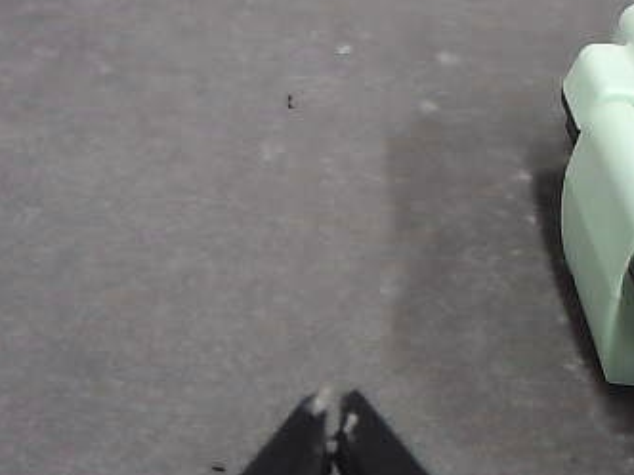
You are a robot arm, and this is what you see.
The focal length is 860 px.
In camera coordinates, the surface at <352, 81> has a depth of 489 millimetres.
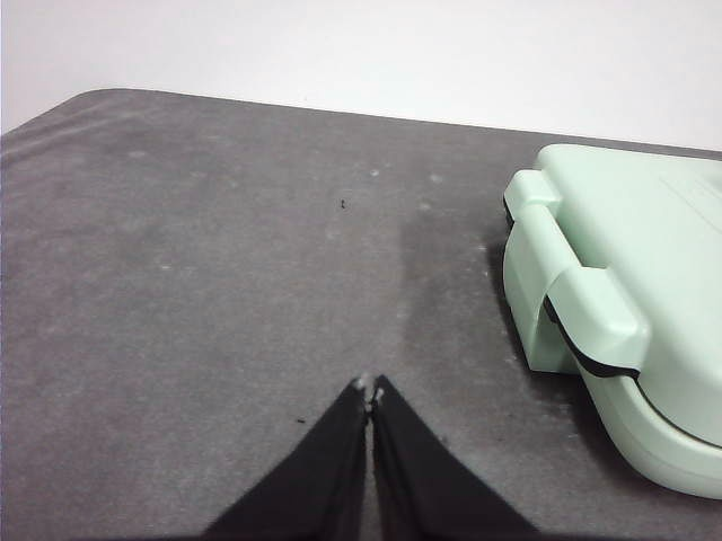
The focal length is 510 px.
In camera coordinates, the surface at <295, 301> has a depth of 336 millimetres.
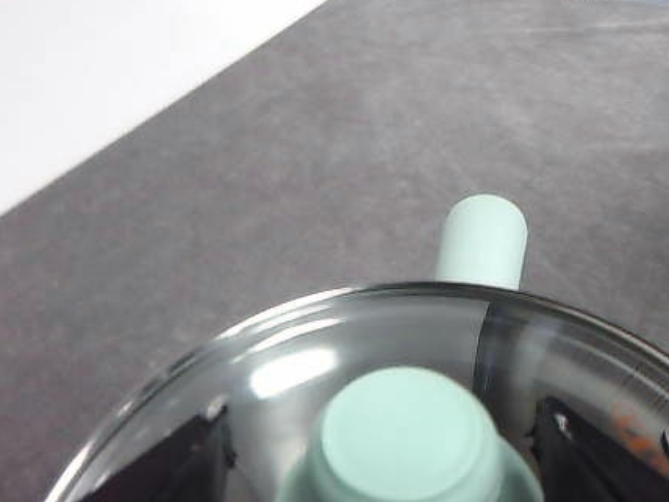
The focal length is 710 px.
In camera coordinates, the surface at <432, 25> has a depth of 696 millimetres.
